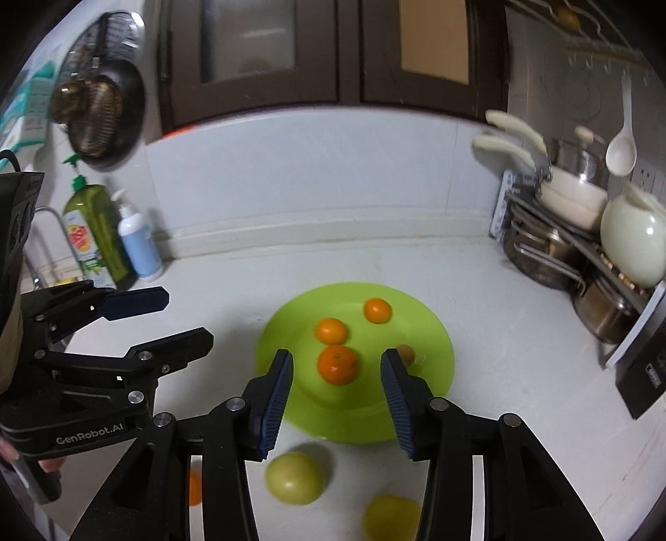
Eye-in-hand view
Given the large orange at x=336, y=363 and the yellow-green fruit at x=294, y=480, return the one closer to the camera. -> The yellow-green fruit is nearer the lens.
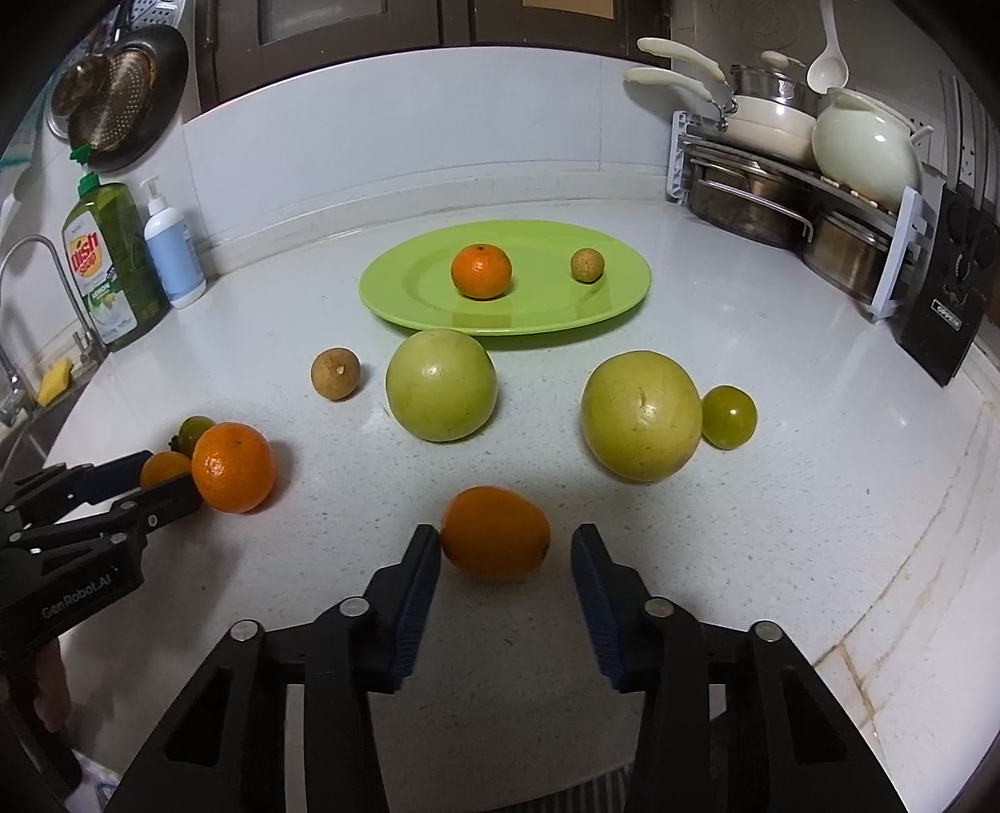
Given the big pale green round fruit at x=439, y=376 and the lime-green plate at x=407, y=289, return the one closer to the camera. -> The big pale green round fruit is nearer the lens.
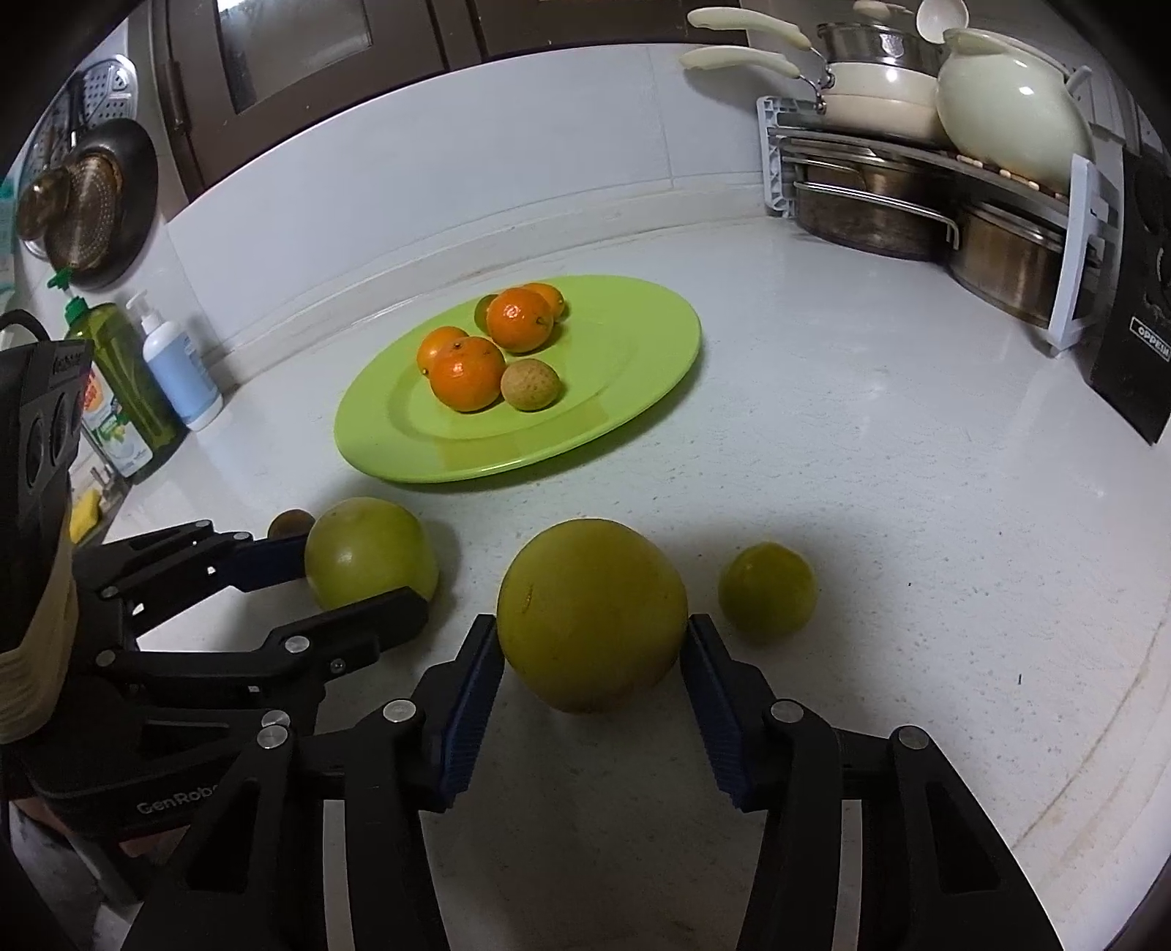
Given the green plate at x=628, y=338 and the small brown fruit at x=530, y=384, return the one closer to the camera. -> The small brown fruit is nearer the lens.
